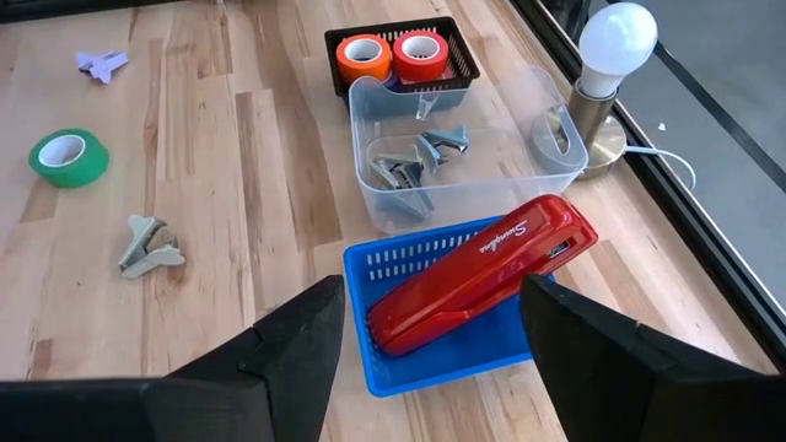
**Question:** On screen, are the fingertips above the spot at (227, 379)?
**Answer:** yes

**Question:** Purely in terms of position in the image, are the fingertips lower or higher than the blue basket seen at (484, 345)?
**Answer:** higher

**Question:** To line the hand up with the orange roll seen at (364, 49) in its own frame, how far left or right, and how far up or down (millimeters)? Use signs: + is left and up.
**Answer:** (56, 78)

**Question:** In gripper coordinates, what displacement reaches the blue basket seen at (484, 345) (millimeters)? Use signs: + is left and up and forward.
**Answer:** (-56, -155, 173)

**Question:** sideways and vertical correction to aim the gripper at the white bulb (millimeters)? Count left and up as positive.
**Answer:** (-165, 80)

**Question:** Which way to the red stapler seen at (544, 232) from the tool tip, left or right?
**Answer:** right

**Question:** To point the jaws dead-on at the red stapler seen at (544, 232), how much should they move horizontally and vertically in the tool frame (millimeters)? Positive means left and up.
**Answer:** (-76, -37)

